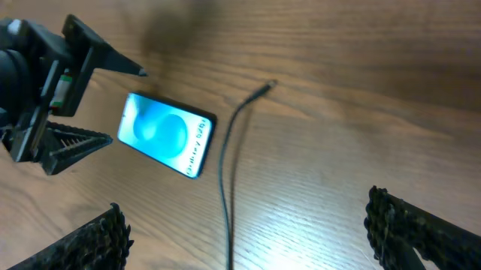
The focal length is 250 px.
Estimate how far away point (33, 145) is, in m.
0.195
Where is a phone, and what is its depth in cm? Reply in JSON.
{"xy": [166, 128], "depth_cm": 30.9}
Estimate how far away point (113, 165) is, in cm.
36.3
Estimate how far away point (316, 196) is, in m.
0.223
